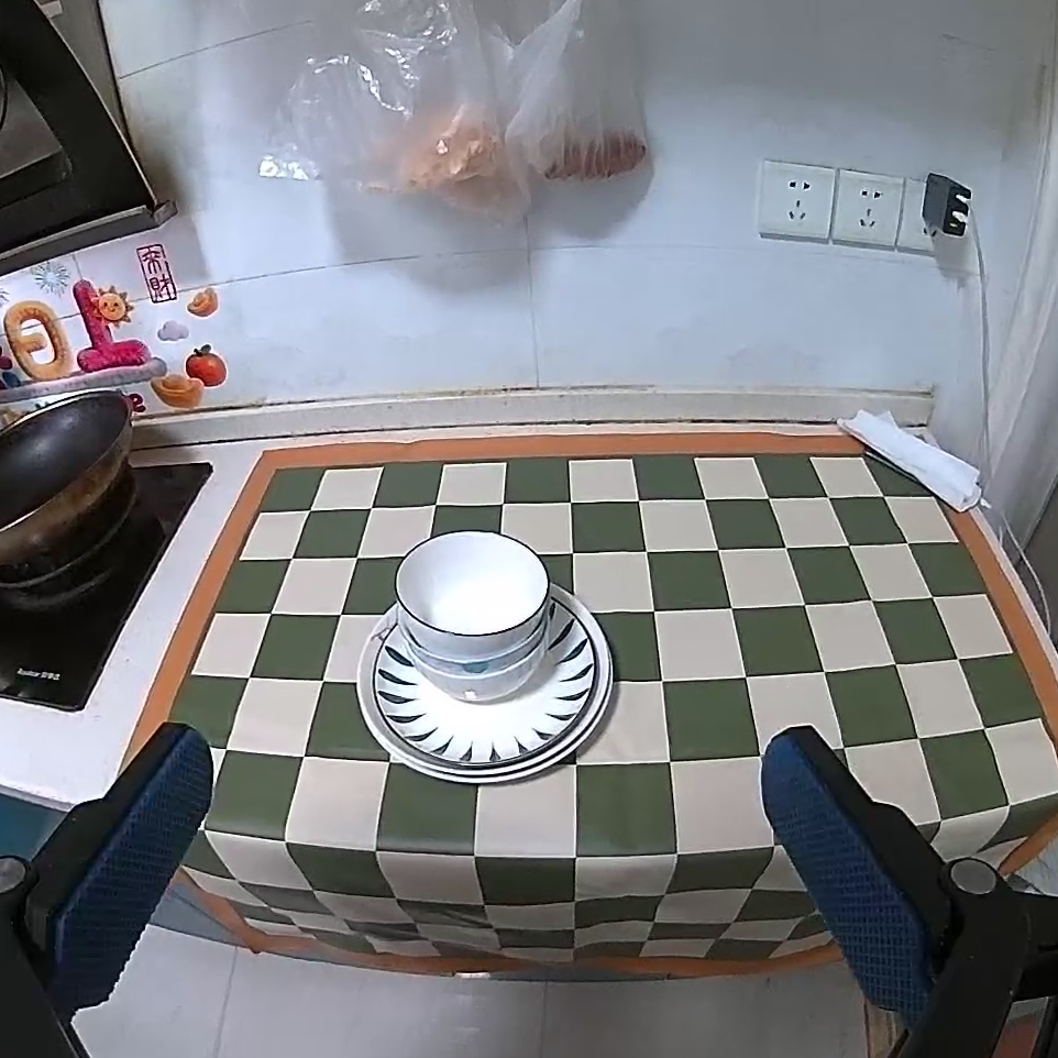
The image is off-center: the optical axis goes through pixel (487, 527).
**Question:** quick one: x, y, z of the wok from the camera in millimetres? axes x right, y down, z forward.
**Answer:** (-600, -76, 772)

